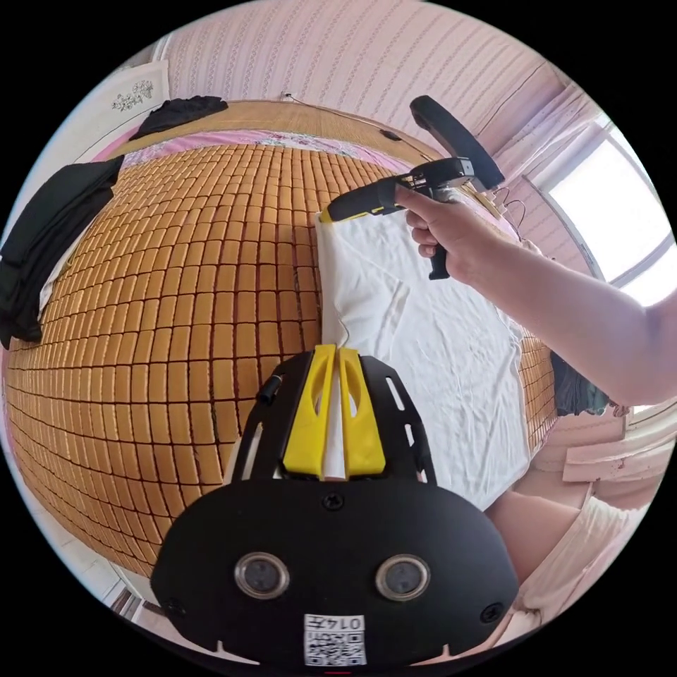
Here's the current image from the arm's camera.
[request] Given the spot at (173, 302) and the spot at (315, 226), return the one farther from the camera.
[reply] spot at (315, 226)
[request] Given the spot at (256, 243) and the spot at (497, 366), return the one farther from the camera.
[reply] spot at (497, 366)
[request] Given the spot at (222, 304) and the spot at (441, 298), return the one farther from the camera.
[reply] spot at (441, 298)
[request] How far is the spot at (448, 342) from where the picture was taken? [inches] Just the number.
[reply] 11.9
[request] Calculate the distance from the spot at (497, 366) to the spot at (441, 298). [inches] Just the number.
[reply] 7.4
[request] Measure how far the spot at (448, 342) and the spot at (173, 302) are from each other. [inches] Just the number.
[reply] 15.9
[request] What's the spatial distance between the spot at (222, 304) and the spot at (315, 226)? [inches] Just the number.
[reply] 7.9
